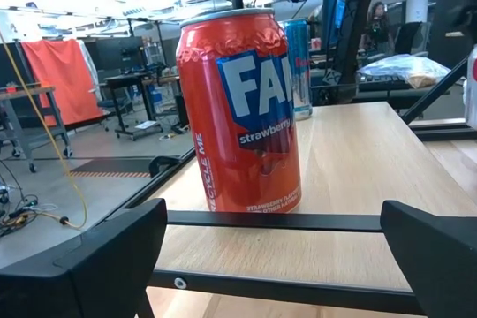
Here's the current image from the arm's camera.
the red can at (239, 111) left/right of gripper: Left
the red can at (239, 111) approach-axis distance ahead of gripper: 7.9 cm
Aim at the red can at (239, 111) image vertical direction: Up
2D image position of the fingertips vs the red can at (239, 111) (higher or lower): Lower
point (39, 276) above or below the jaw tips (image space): Below
